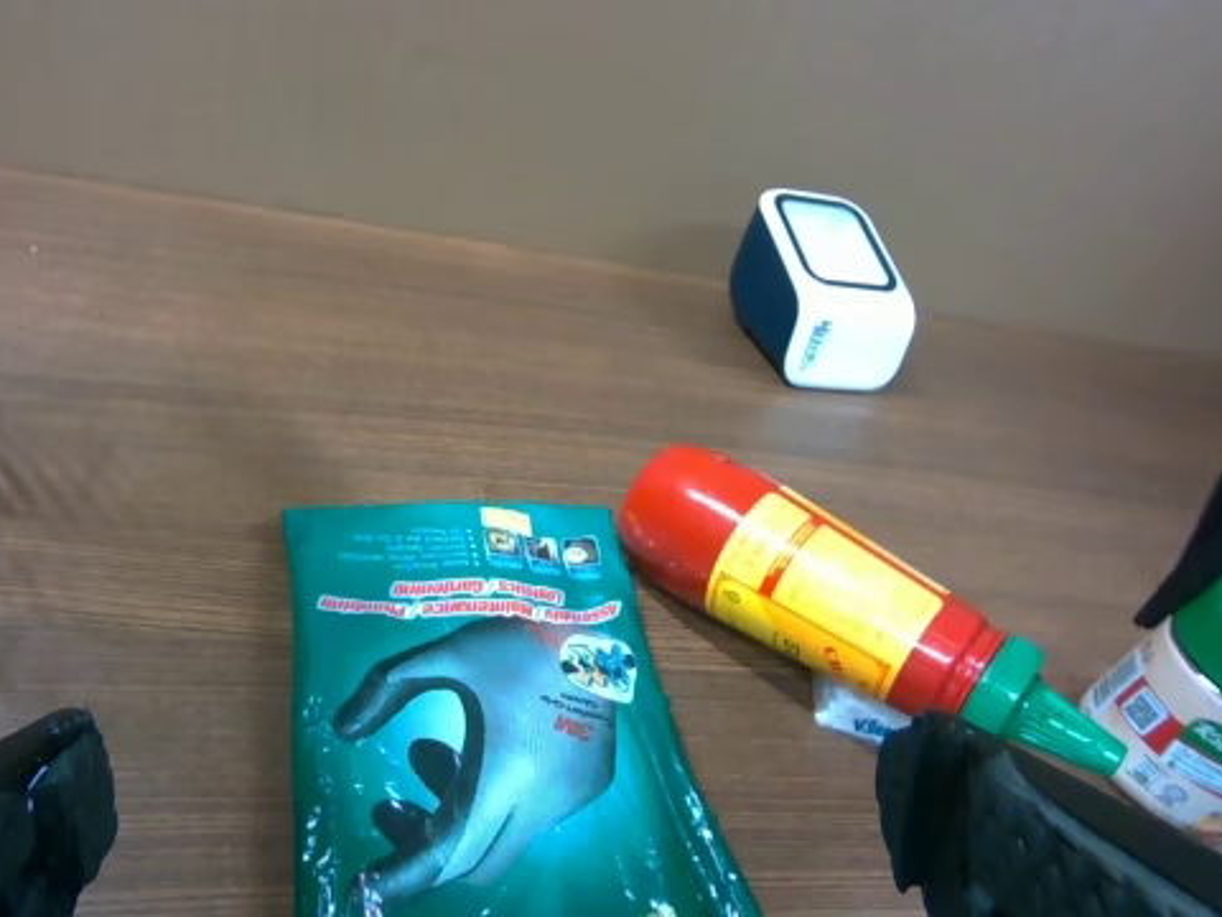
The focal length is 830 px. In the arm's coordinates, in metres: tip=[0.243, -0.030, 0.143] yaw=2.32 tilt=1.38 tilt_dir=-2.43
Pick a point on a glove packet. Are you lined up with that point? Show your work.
Glove packet: pixel (497, 801)
Spot straight below the gripper: below the picture
Offset right in the picture ~ 0.026 m
Offset up in the picture ~ 0.078 m
Picture right, in the arm's axes = (cos(yaw), sin(yaw)) = (cos(2.32), sin(2.32)) = (-0.681, 0.732)
Picture up, in the arm's axes = (-sin(yaw), cos(yaw)) = (-0.732, -0.681)
Move = offset right * picture right + offset up * picture up = 0.026 * (-0.681, 0.732) + 0.078 * (-0.732, -0.681) = (-0.075, -0.034) m
Goal = tip + move = (0.243, -0.030) + (-0.075, -0.034) = (0.168, -0.064) m
Length of the move = sqrt((-0.075)**2 + (-0.034)**2) = 0.082 m
Lined up (within 0.02 m)? 0.082 >= 0.02, so no
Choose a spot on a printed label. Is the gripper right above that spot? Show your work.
Printed label: pixel (808, 589)
Spot straight below the gripper: below the picture
Offset right in the picture ~ 0.132 m
Offset up in the picture ~ 0.155 m
Picture right, in the arm's axes = (cos(yaw), sin(yaw)) = (cos(2.32), sin(2.32)) = (-0.681, 0.732)
Picture up, in the arm's axes = (-sin(yaw), cos(yaw)) = (-0.732, -0.681)
Move = offset right * picture right + offset up * picture up = 0.132 * (-0.681, 0.732) + 0.155 * (-0.732, -0.681) = (-0.203, -0.009) m
Goal = tip + move = (0.243, -0.030) + (-0.203, -0.009) = (0.040, -0.039) m
Length of the move = sqrt((-0.203)**2 + (-0.009)**2) = 0.203 m
Lined up (within 0.02 m)? 0.203 >= 0.02, so no
